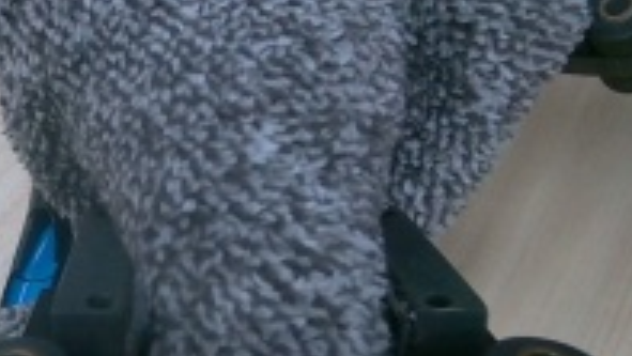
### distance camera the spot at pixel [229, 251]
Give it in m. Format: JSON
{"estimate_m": 0.068}

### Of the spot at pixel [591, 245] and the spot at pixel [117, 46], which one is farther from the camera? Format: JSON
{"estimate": "spot at pixel [591, 245]"}

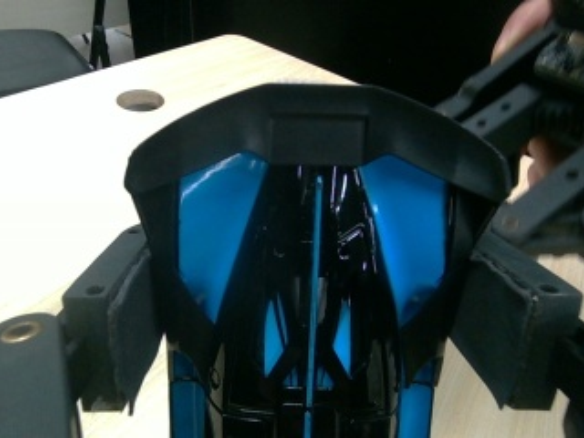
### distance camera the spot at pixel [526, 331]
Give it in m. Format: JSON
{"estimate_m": 0.063}

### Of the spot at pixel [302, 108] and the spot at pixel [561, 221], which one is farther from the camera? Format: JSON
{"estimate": "spot at pixel [561, 221]"}

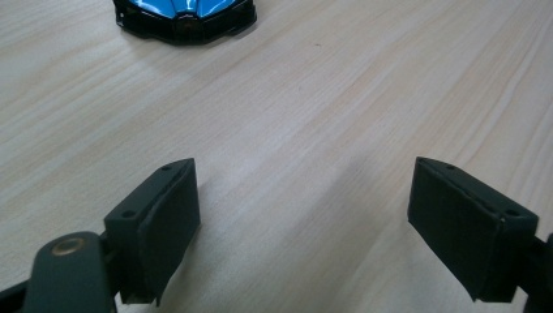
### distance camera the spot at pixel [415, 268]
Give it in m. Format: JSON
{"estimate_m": 0.110}

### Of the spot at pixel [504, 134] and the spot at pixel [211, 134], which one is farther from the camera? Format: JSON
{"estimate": "spot at pixel [504, 134]"}

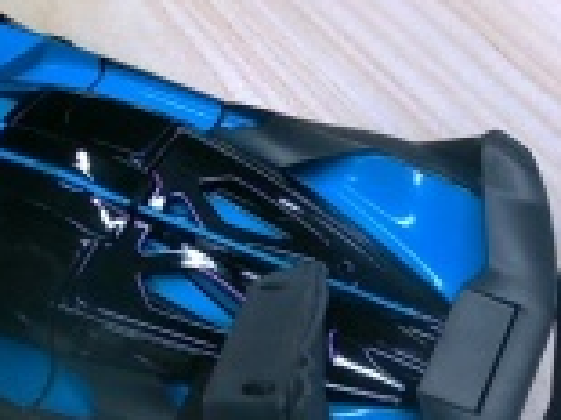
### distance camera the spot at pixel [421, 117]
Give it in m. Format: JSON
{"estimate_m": 0.169}

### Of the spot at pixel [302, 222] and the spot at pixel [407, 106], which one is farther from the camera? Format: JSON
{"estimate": "spot at pixel [407, 106]"}

